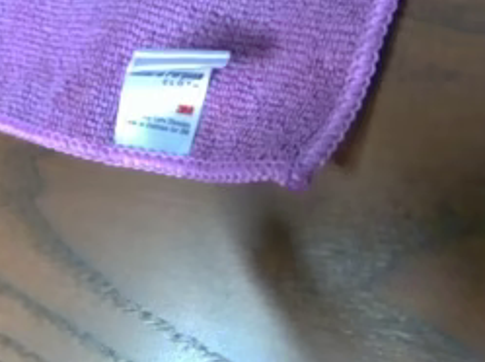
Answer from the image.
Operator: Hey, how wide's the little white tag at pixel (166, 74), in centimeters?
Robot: 2.0
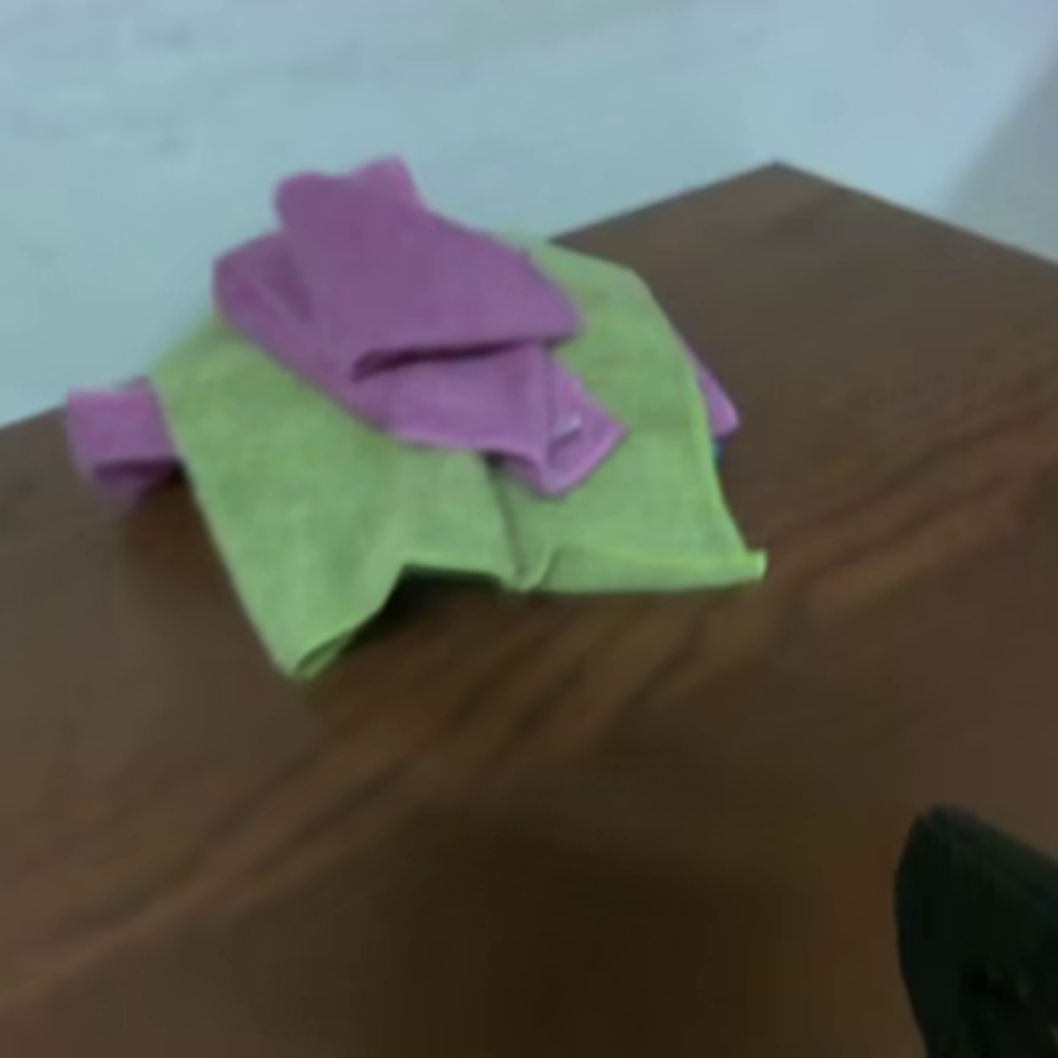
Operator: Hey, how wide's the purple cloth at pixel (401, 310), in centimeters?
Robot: 9.0
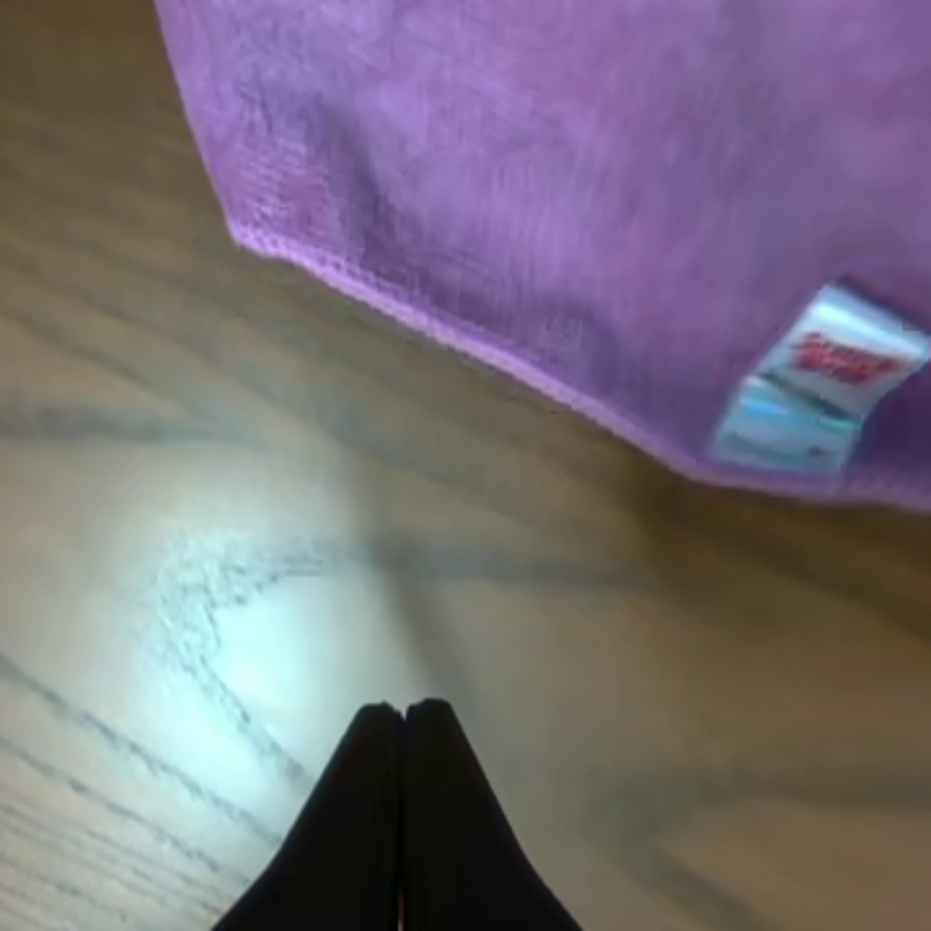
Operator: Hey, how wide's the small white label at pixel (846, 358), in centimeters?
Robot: 2.1
